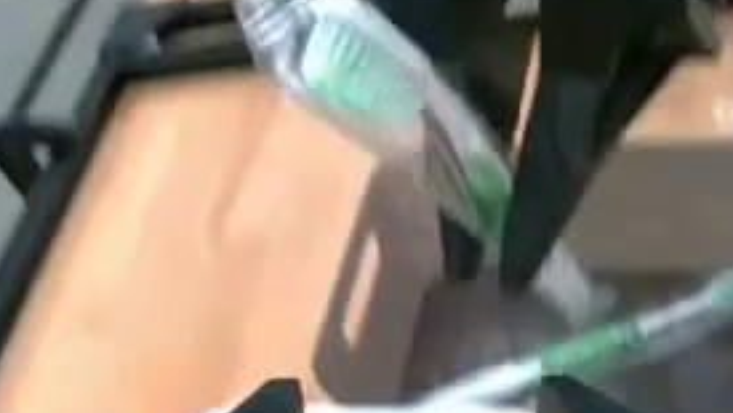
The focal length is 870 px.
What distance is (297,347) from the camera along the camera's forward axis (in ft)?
1.48

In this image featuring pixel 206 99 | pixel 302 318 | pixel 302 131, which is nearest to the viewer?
pixel 302 318

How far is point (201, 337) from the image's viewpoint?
18.60 inches

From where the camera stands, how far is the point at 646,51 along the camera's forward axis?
212 millimetres

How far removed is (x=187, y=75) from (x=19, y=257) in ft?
0.61

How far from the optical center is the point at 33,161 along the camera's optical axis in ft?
1.99

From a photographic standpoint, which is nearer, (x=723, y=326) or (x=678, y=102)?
(x=723, y=326)

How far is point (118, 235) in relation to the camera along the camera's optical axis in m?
0.55

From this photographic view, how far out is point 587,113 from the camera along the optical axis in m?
0.20

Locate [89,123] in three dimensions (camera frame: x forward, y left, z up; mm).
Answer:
(607, 196, 58)

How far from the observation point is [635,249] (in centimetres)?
41.8

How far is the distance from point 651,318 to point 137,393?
0.27m

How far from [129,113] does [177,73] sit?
0.05 meters

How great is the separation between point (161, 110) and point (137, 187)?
0.243ft

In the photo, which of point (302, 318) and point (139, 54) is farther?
point (139, 54)

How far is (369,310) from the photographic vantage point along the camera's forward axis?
394 mm

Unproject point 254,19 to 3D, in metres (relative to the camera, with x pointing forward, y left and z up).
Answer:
(0.208, 0.027, 0.044)

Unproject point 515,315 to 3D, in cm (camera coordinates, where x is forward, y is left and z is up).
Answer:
(42.5, -7.3, -5.4)

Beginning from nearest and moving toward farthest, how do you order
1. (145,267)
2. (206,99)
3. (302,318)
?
(302,318), (145,267), (206,99)

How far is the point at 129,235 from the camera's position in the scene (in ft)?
1.78

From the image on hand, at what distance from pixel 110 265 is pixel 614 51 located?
0.41 meters

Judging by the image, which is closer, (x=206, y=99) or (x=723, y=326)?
(x=723, y=326)

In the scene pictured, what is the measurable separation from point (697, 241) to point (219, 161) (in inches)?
11.85
